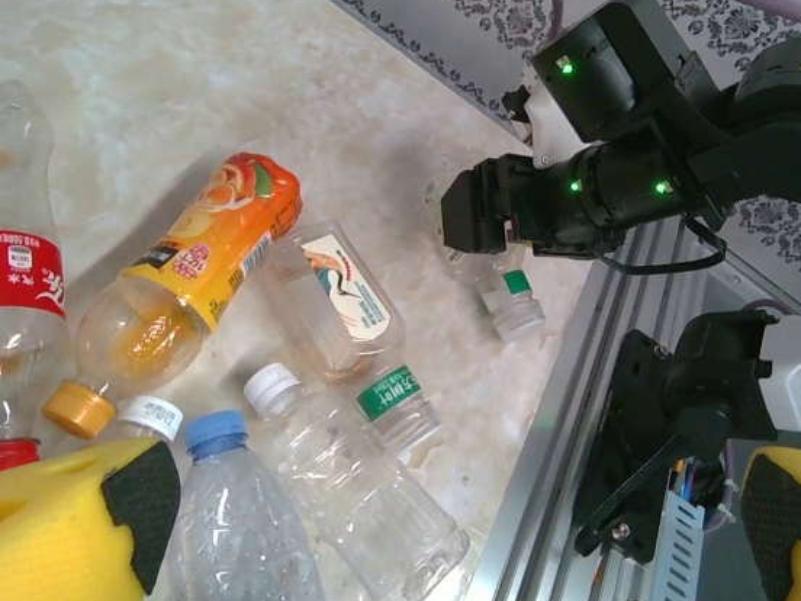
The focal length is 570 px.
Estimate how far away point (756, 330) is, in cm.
38.9
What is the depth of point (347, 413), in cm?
39.2
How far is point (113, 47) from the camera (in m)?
0.459
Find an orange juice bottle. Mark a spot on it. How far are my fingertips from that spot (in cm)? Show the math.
Where the fingertips would meet: pixel (459, 471), depth: about 9.4 cm
Orange juice bottle: pixel (147, 324), depth: about 31.6 cm
Ahead = object depth - fingertip depth = 31.6 - 9.4 = 22.2 cm
Right of the fingertips: about -17.2 cm
Down from the fingertips: about 0.0 cm
Distance = sqrt(ahead^2 + right^2 + down^2) = sqrt(22.2^2 + (-17.2)^2 + 0.0^2) = 28.1 cm
